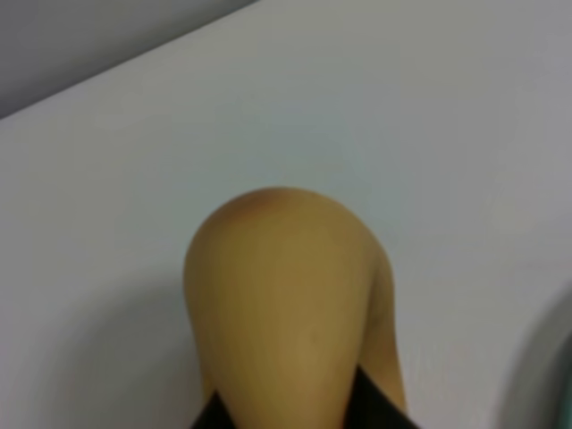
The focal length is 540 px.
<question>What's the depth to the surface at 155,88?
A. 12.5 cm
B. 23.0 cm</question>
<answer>B</answer>
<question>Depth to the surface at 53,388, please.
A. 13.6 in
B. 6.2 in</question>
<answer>B</answer>
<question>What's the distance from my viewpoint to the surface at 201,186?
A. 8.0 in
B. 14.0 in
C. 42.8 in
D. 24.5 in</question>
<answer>A</answer>
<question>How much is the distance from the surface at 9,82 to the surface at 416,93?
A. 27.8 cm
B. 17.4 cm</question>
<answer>B</answer>
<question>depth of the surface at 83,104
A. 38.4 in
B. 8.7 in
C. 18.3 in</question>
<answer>B</answer>
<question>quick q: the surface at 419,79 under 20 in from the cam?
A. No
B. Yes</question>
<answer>B</answer>
